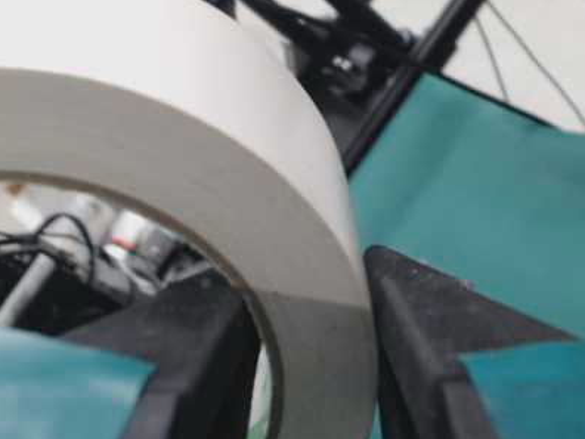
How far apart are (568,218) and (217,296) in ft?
1.56

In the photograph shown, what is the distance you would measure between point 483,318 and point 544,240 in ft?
1.58

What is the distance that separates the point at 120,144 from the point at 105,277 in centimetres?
67.2

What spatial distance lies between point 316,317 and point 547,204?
1.582 ft

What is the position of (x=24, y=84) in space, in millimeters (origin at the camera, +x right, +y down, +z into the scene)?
(-30, -15, 103)

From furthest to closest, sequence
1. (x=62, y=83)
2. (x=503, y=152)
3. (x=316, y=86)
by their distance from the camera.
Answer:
1. (x=316, y=86)
2. (x=503, y=152)
3. (x=62, y=83)

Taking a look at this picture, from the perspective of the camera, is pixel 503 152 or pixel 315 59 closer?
pixel 503 152

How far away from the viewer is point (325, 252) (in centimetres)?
11.9

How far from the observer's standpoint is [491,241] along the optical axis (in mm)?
601

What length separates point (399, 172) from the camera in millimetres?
718

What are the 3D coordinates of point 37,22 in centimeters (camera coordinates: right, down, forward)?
(-3.1, -2.4, 11.3)

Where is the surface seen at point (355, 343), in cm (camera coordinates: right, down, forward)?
(0.8, 1.7, 12.7)

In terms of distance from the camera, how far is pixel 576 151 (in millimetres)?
583

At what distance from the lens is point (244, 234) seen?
11.6 cm

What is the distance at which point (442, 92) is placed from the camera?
0.73m

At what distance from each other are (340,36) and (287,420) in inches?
31.82

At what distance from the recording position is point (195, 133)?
10.9 cm

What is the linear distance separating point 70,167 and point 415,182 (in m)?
0.60

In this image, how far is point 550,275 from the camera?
0.55 metres

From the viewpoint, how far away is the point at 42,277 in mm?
713

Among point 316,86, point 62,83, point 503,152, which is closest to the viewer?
point 62,83

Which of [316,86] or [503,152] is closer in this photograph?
[503,152]

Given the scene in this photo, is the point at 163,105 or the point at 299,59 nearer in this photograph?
the point at 163,105
